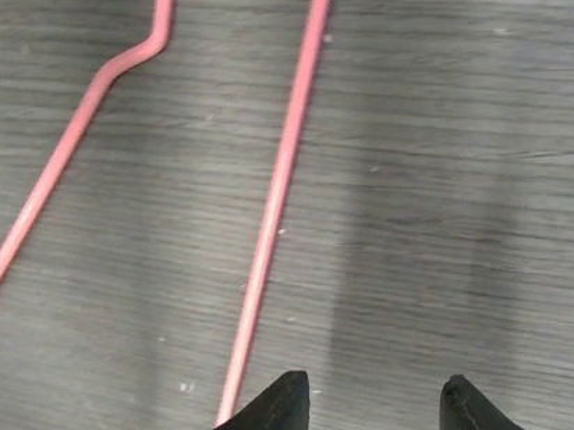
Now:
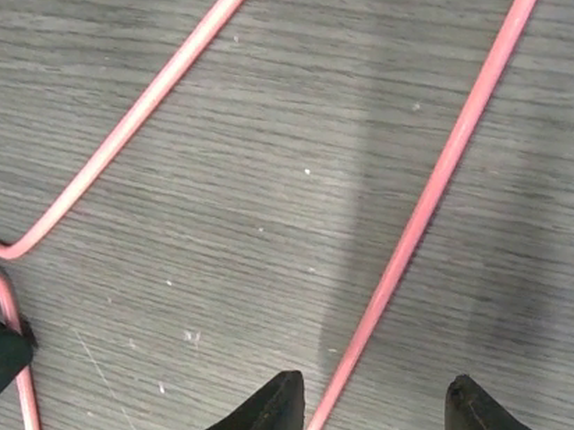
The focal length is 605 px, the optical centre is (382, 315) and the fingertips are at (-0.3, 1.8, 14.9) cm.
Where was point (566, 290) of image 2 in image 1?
[521, 322]
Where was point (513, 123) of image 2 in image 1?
[460, 178]
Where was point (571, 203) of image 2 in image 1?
[517, 245]
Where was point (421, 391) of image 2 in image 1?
[399, 423]
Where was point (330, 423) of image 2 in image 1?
out of view
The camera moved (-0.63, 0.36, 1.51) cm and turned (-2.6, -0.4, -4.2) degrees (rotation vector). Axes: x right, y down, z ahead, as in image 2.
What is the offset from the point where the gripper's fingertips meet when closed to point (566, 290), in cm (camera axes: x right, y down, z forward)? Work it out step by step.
Same point in image 1: (521, 322)
Lens distortion: small
Without the rotation = (521, 322) rotated by (2.6, 0.4, 4.2) degrees = (526, 305)
Shift in x = 526 - 566 = -40 px
Pixels from centre = 526 - 382 = 144 px
Depth = (focal length * move right - pixels from centre * move ahead) / shift = (605 * (-0.63) - 144 * 1.51) / (-40) = (-381.15 - 217.44) / (-40) = -598.59 / (-40) = 15.0 cm
Right of the camera = (x - centre x) * depth / focal length = (566 - 382) * 15.0 / 605 = 4.6 cm
Down from the camera = (y - centre y) * depth / focal length = (290 - 315) * 15.0 / 605 = -0.6 cm
Offset = (right, down, depth) - fingertips = (4.6, -0.6, 15.0) - (-0.3, 1.8, 14.9) = (4.9, -2.4, 0.1) cm
Would closing now pinch that exact spot? no
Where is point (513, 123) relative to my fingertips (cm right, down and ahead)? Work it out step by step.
Same point in image 1: (460, 178)
Lens distortion: small
Without the rotation = (460, 178) rotated by (2.6, 0.4, 4.2) degrees = (476, 155)
Shift in x = 476 - 513 = -37 px
Pixels from centre = 476 - 382 = 94 px
Depth = (focal length * move right - pixels from centre * move ahead) / shift = (605 * (-0.63) - 94 * 1.51) / (-37) = (-381.15 - 141.94) / (-37) = -523.09 / (-37) = 14.1 cm
Right of the camera = (x - centre x) * depth / focal length = (513 - 382) * 14.1 / 605 = 3.1 cm
Down from the camera = (y - centre y) * depth / focal length = (123 - 315) * 14.1 / 605 = -4.5 cm
Offset = (right, down, depth) - fingertips = (3.1, -4.5, 14.1) - (-0.3, 1.8, 14.9) = (3.4, -6.3, -0.8) cm
Would closing now pinch that exact spot? no
